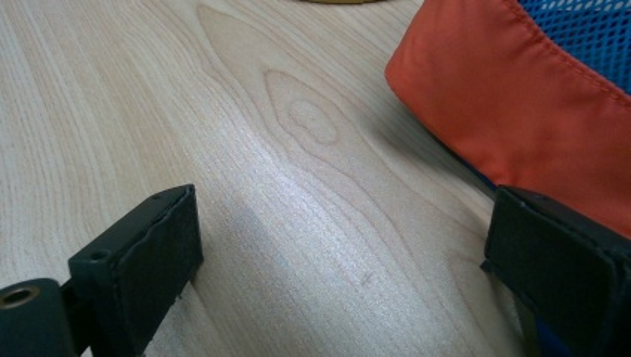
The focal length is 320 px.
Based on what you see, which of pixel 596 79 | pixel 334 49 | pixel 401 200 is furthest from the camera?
pixel 334 49

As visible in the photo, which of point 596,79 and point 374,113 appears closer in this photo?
point 596,79

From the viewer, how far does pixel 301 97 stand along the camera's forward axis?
12.7 centimetres

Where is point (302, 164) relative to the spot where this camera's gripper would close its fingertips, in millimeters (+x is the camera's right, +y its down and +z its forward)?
(-13, -11, 1)

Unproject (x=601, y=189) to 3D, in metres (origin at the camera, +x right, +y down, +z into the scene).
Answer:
(0.074, 0.003, 0.083)

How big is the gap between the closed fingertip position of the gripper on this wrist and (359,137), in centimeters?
2.3

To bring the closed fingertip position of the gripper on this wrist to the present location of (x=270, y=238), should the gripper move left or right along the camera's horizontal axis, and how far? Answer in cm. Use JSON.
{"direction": "left", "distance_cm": 2.3}

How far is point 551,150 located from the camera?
89mm

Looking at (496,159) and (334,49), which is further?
(334,49)

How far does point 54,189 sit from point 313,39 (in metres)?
0.114

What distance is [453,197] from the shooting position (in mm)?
107

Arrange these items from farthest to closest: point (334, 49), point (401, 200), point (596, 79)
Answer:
point (334, 49)
point (401, 200)
point (596, 79)

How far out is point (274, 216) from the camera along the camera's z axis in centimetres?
10.4

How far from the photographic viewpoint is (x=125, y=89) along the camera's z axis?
0.426 ft

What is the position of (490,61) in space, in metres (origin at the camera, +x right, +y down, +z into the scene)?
(0.049, -0.032, 0.089)

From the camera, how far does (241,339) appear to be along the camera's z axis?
87 mm

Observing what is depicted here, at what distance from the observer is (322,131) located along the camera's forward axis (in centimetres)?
11.9

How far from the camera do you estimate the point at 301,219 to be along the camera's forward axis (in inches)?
4.06

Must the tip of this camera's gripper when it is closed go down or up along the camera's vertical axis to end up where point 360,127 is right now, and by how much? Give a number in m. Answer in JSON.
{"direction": "up", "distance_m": 0.025}

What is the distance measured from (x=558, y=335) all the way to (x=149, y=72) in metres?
0.156

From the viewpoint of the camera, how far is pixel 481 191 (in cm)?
10.8

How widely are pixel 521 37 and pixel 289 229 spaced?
84 millimetres

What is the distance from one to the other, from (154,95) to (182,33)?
3.7cm

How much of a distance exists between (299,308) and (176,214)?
4.3cm

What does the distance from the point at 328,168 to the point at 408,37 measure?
0.048 meters

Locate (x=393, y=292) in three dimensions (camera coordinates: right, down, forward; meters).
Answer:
(0.023, 0.033, 0.093)
